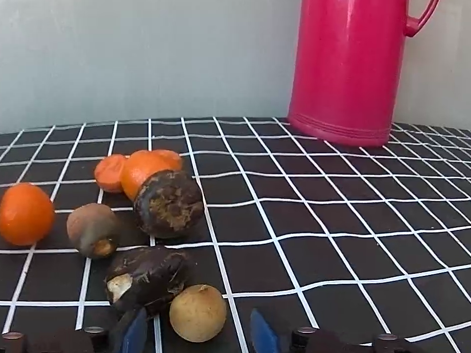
In this image, is the small tan round fruit located at (x=198, y=310) narrower than 2 inches?
a. Yes b. No
=> a. Yes
